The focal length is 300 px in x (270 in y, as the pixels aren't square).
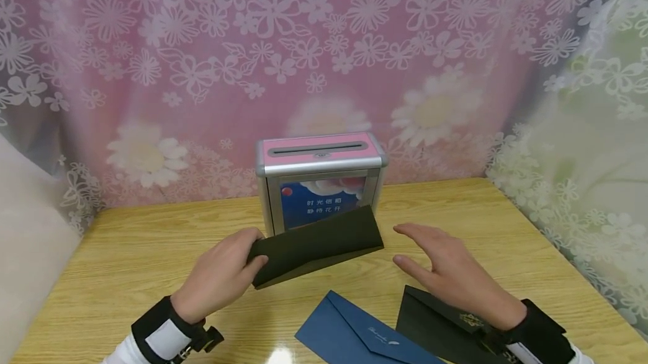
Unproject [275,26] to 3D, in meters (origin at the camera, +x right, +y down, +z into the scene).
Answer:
(-0.077, -0.275, 0.465)

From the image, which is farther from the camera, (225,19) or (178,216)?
(178,216)

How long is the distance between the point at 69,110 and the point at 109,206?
309 mm

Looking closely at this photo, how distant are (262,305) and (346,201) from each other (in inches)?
10.28

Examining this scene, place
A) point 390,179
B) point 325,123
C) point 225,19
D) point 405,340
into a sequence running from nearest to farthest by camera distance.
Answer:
point 225,19, point 405,340, point 325,123, point 390,179

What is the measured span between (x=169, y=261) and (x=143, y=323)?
11.45 inches

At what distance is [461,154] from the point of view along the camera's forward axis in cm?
76.6

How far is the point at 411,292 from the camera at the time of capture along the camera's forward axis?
0.570m

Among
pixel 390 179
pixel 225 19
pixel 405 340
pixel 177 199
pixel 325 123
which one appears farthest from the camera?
pixel 390 179

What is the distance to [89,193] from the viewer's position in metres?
0.629

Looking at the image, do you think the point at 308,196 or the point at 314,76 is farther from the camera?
the point at 314,76

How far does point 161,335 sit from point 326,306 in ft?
0.975

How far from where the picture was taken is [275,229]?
0.523 meters

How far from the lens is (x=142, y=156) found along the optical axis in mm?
609

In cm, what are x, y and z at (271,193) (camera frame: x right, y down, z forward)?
(-8.2, 2.0, 46.0)

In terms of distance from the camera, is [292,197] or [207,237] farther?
[207,237]

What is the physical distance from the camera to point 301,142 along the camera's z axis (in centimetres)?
47.4

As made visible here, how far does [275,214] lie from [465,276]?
0.287m

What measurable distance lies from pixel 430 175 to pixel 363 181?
1.283ft

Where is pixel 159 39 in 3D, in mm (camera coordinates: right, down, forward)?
(-256, -247, 438)

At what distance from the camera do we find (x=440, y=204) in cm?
75.9

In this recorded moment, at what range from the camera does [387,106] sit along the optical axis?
0.629 meters

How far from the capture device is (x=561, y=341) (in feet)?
1.199
